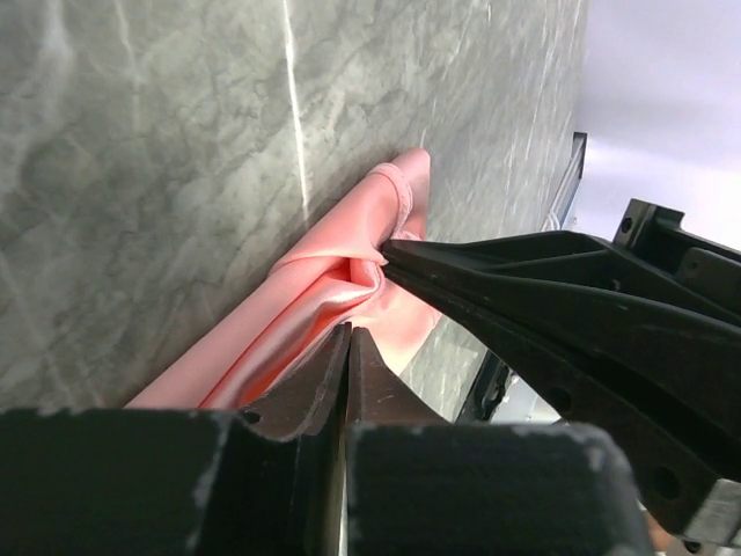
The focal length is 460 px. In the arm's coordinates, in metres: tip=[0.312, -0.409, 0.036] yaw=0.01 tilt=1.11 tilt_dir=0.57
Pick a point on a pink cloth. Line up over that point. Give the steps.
Pink cloth: at (328, 283)
Where the gripper would land: (351, 334)
Error right in the image: about -0.006 m
Error up in the image: about 0.019 m
Image right, in the arm's axes = (cos(yaw), sin(yaw)) = (cos(0.01), sin(0.01)) = (1.000, 0.010)
Image up, in the arm's axes = (-sin(yaw), cos(yaw)) = (-0.010, 1.000)
Move = error right * image right + error up * image up = -0.006 * (1.000, 0.010) + 0.019 * (-0.010, 1.000) = (-0.006, 0.019) m
New position = tip + move = (0.312, -0.409) + (-0.006, 0.019) = (0.306, -0.390) m
Distance to move = sqrt((-0.006)^2 + 0.019^2) = 0.01992 m
Lined up before the move (within 0.02 m)? 0.01992 < 0.02, so yes
